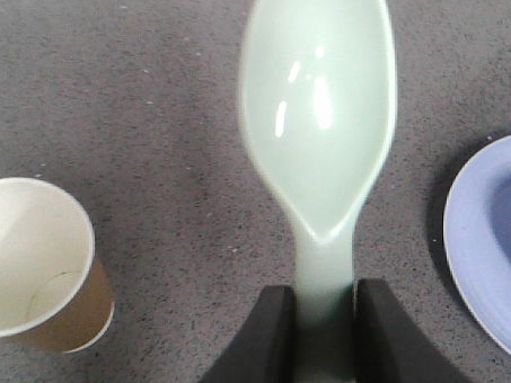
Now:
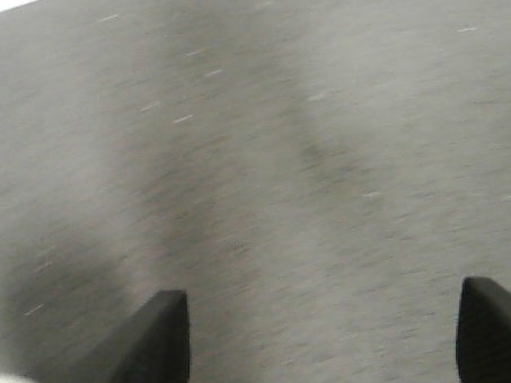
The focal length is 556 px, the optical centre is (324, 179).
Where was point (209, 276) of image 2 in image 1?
[176, 190]
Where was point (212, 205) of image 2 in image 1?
[183, 142]
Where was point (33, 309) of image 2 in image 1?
hidden
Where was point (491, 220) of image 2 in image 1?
[388, 172]
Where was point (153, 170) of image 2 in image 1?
[140, 113]
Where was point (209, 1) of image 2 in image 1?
[195, 5]
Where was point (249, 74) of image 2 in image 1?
[221, 58]
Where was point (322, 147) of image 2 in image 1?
hidden
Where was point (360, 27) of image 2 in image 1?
hidden
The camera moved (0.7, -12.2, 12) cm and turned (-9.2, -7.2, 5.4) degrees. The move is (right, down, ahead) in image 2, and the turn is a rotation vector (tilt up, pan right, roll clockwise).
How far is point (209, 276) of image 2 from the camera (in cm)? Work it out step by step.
In image 1: (176, 190)
Lens distortion: small
With the camera's turn undone = (176, 190) rotated by (9.2, 7.2, -5.4) degrees = (245, 112)
Shift in y = 112 − 276 = -164 px
Pixels from centre = 112 − 179 = -67 px
Depth = (focal length × move down − pixels from centre × move ahead) / shift = (556 × (-12.2) − (-67) × 12) / (-164) = (-6783.2 − (-804)) / (-164) = -5979.2 / (-164) = 36.5 cm
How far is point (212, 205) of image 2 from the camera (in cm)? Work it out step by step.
In image 1: (183, 142)
Lens distortion: small
With the camera's turn undone = (183, 142) rotated by (9.2, 7.2, -5.4) degrees = (246, 63)
Shift in y = 63 − 205 = -142 px
Pixels from centre = 63 − 179 = -116 px
Depth = (focal length × move down − pixels from centre × move ahead) / shift = (556 × (-12.2) − (-116) × 12) / (-142) = (-6783.2 − (-1392)) / (-142) = -5391.2 / (-142) = 38.0 cm
